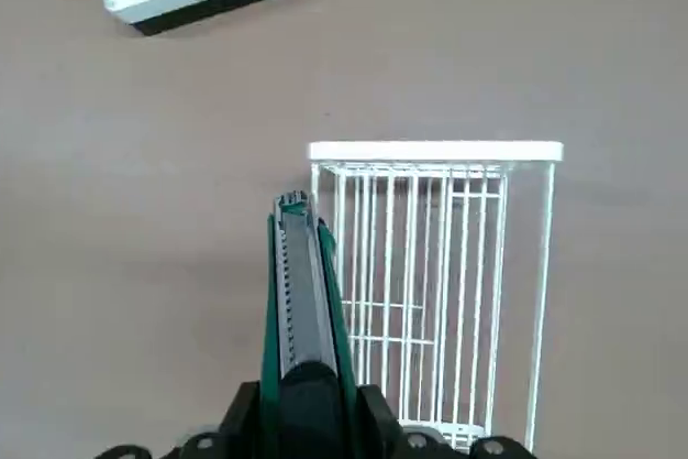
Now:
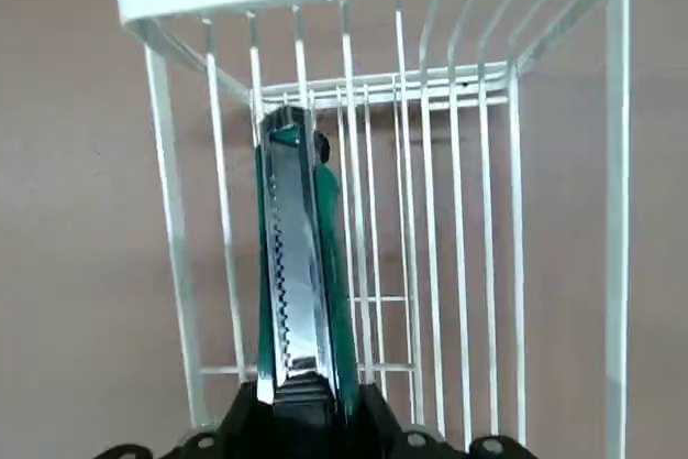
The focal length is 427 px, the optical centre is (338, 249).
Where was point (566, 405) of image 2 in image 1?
[524, 389]
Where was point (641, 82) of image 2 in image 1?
[586, 182]
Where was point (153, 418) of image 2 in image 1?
[237, 377]
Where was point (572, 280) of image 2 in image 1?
[534, 305]
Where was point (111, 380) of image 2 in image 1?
[211, 348]
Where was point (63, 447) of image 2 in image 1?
[169, 393]
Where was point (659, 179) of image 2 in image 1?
[594, 245]
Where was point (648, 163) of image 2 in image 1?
[588, 233]
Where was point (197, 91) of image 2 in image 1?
[295, 157]
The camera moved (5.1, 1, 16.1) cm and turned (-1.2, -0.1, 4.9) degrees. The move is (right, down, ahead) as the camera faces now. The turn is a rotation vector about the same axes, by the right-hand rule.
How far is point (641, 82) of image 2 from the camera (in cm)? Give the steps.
Same point in image 1: (586, 182)
Lens distortion: small
Without the rotation = (586, 182) rotated by (1.2, 0.1, -4.9) degrees = (581, 152)
Disparity in y = 152 - 82 = 70 px
Pixels from centre = 152 - 249 = -97 px
Depth = (focal length * move down - pixels from centre * move ahead) / disparity = (427 * 1 - (-97) * 16.1) / 70 = (427 - (-1561.7)) / 70 = 1988.7 / 70 = 28.4 cm
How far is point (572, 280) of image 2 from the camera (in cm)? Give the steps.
Same point in image 1: (534, 305)
Lens distortion: small
Without the rotation = (534, 305) rotated by (1.2, 0.1, -4.9) degrees = (538, 279)
Disparity in x = 538 - 572 = -34 px
Pixels from centre = 538 - 338 = 200 px
Depth = (focal length * move right - pixels from centre * move ahead) / disparity = (427 * 5.1 - 200 * 16.1) / (-34) = (2177.7 - 3220) / (-34) = -1042.3 / (-34) = 30.7 cm
